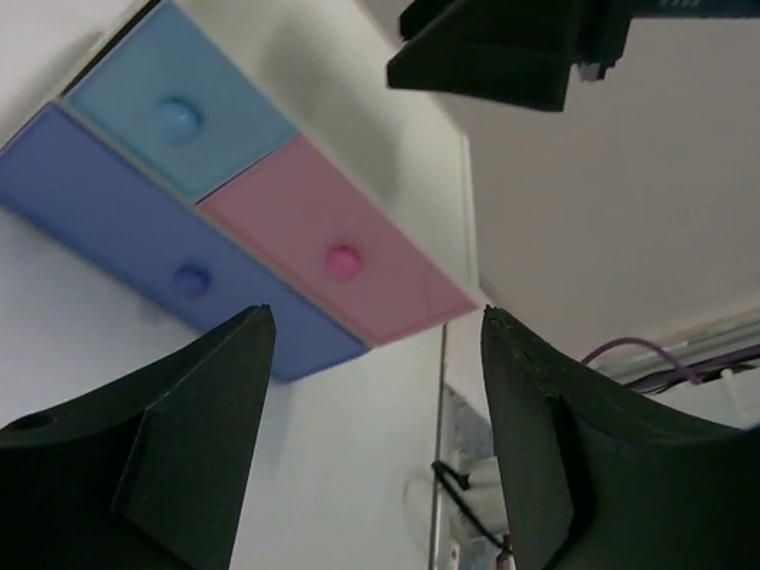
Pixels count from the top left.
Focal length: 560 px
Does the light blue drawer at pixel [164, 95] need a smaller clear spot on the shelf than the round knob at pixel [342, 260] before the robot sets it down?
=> no
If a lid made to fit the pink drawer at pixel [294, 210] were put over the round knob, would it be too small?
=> no
